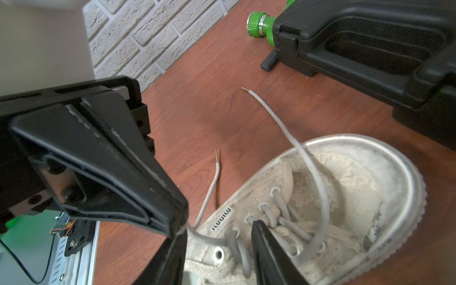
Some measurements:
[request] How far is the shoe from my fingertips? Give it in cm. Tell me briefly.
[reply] My estimate: 10 cm.
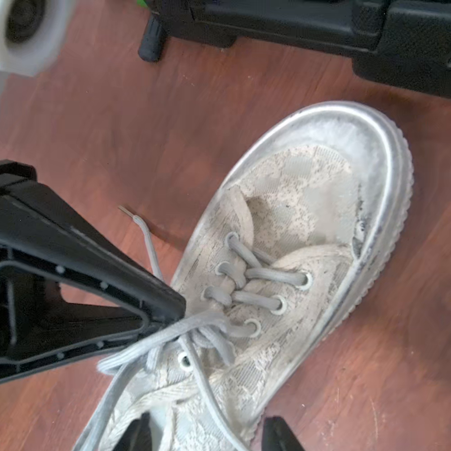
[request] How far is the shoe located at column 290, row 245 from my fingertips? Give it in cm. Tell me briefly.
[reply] My estimate: 9 cm.
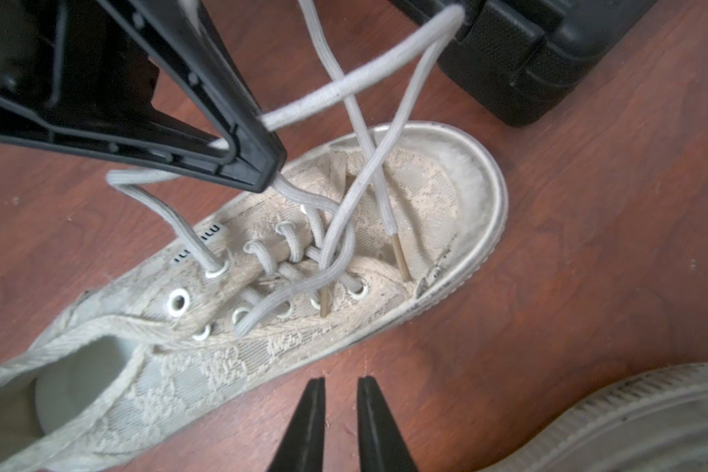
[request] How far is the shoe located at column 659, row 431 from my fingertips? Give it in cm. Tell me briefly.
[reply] My estimate: 12 cm.
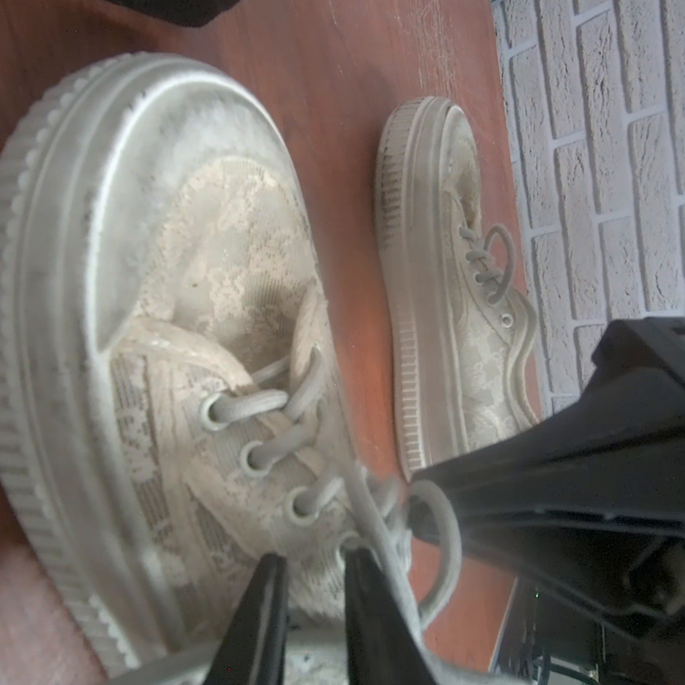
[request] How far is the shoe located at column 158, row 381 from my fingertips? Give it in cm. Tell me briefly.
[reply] My estimate: 5 cm.
